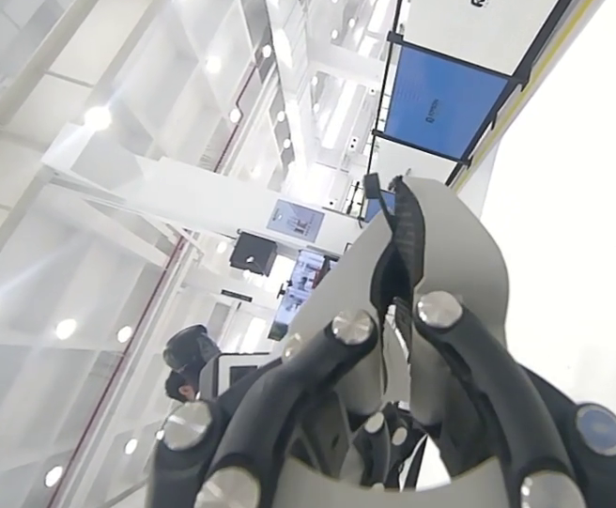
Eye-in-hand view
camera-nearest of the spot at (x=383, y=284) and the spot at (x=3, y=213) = The spot at (x=383, y=284)
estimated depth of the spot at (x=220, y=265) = 6.14 m
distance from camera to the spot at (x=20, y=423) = 4.88 m
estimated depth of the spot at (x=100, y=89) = 3.93 m
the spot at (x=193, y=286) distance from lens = 6.33 m
